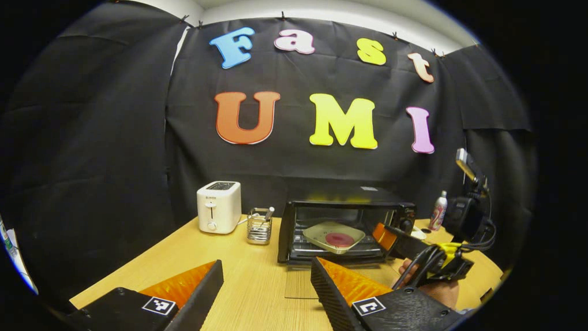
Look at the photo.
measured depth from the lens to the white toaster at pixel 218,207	52 cm.
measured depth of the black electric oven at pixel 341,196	47 cm.
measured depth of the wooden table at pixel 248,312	23 cm.
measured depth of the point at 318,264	13 cm.
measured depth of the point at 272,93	87 cm.
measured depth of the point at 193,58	77 cm.
